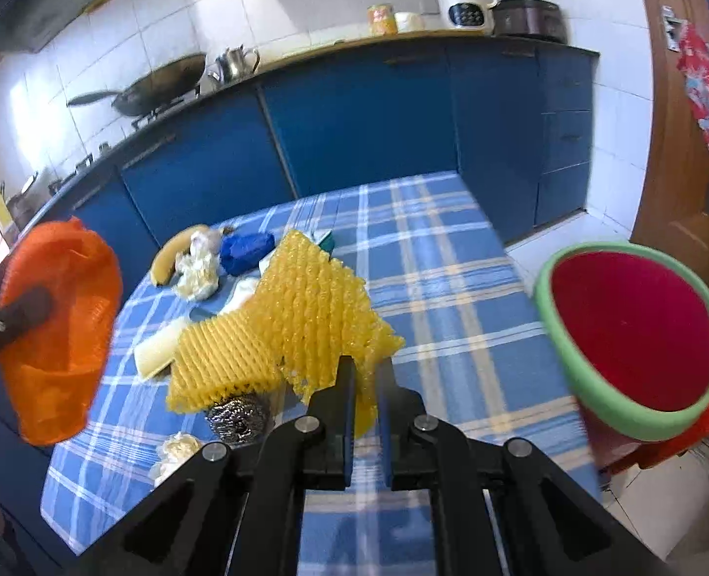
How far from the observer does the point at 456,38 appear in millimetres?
549

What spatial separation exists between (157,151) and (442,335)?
687mm

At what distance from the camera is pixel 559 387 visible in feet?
0.529

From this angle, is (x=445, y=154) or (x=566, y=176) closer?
(x=445, y=154)

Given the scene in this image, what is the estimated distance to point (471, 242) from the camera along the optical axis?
294 mm

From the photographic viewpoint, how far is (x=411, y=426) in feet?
0.249

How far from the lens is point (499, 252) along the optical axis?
274 millimetres

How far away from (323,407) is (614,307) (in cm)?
41.8

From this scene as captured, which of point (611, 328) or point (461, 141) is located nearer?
point (611, 328)

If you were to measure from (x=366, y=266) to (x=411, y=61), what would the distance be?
0.607 metres

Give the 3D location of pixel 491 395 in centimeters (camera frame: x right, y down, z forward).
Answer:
(9.0, 7.1, 17.6)

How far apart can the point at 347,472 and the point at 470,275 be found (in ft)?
0.761

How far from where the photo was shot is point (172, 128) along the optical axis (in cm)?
50.9

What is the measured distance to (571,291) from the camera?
0.306m

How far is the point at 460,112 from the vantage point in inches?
27.23

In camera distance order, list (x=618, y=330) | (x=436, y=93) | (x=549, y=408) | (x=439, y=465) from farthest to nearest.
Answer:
(x=436, y=93)
(x=618, y=330)
(x=549, y=408)
(x=439, y=465)

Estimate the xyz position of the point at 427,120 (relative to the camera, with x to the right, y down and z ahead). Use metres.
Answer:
(0.188, -0.438, 0.685)

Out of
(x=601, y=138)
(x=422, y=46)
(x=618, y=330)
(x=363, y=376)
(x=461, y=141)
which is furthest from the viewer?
(x=601, y=138)

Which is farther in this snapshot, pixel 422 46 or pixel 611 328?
pixel 422 46

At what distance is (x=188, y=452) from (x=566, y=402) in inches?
9.69

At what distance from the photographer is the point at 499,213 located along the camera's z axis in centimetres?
95.7

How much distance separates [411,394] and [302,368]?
0.052 meters

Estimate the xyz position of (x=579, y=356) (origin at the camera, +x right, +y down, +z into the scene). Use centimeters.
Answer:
(16.8, 5.2, 17.7)
